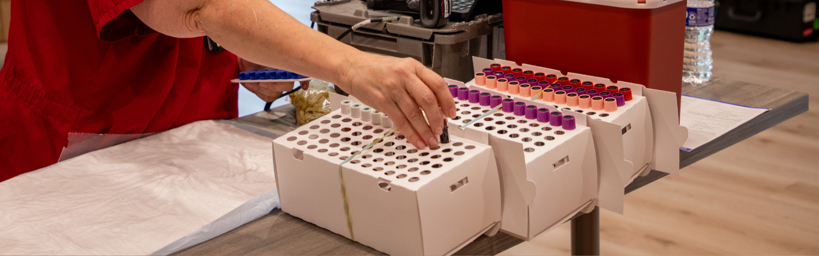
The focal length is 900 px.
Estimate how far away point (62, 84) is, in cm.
156.7
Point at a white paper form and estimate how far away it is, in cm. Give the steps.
Position in the image: (712, 119)
Opposite edges: (680, 124), (768, 108)
Size in pixels = √((768 - 680)² + (124 - 108)²) = 89 px
True size ≈ 17.0 cm
Distance = focal length × true size / size in pixels = 900 × 17.0 / 89 = 171.9 cm
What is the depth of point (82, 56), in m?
1.559
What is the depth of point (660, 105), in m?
1.438
